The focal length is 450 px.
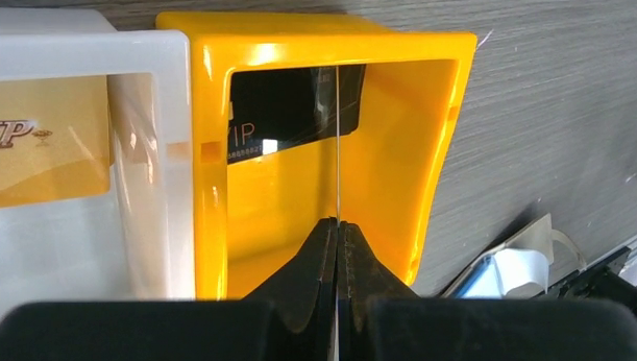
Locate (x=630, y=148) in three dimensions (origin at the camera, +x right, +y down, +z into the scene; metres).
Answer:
(0.397, -0.040, 0.547)

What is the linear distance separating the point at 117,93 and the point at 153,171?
0.119ft

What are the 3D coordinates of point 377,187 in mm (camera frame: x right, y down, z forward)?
(33, 4, 244)

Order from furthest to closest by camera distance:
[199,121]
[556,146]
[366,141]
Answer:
[556,146], [366,141], [199,121]

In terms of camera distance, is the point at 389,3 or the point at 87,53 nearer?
the point at 87,53

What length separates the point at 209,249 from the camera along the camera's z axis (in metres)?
0.160

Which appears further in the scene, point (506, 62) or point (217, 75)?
point (506, 62)

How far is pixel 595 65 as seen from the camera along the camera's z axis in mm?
401

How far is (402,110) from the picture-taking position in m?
0.214

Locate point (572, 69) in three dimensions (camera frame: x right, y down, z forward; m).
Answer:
(0.226, -0.099, 0.384)

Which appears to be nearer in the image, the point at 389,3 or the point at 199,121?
the point at 199,121

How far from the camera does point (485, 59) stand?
0.314 metres

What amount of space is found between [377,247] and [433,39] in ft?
0.419

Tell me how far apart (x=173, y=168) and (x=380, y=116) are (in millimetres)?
120

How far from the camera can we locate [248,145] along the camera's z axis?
0.684ft

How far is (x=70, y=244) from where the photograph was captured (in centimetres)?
21.7

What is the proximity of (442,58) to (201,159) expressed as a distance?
109 mm

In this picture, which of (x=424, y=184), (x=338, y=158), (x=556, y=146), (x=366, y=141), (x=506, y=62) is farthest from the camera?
(x=556, y=146)

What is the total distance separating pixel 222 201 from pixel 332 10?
0.129m

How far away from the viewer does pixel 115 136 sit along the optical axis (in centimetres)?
17.9

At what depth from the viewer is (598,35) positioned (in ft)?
1.248

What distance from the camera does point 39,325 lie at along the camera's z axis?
34 mm
